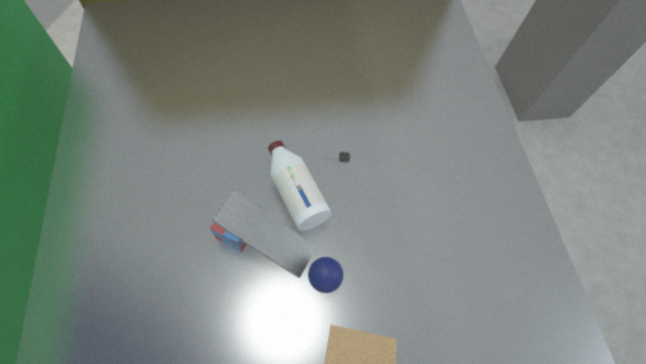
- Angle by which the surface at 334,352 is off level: 21 degrees
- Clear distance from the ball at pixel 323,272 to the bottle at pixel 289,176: 60 millimeters
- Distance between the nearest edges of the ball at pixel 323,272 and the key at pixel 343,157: 199 millimeters
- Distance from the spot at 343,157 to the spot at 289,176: 138 millimeters
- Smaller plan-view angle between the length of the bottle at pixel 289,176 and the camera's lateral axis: 63 degrees
